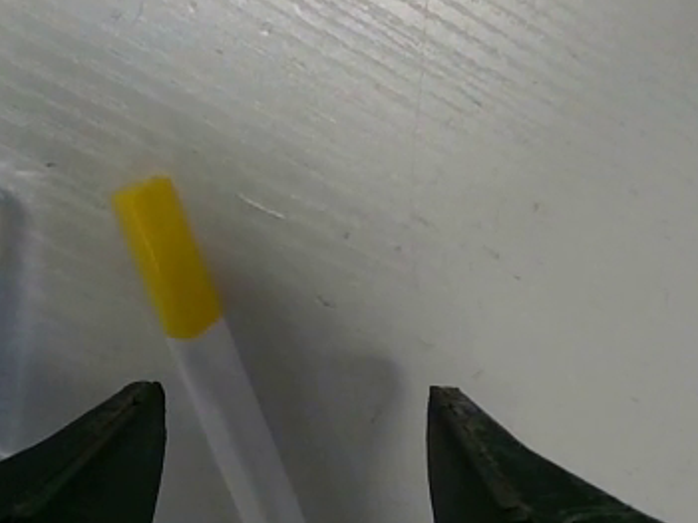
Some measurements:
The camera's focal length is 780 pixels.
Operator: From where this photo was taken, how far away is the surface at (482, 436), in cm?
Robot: 11.1
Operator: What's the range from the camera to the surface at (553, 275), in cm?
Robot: 17.0
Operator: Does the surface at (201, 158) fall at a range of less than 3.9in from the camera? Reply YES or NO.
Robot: NO.
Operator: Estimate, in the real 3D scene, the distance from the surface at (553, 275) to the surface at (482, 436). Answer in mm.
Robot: 68
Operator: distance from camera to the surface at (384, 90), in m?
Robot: 0.155
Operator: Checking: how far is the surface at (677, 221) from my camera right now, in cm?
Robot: 17.1
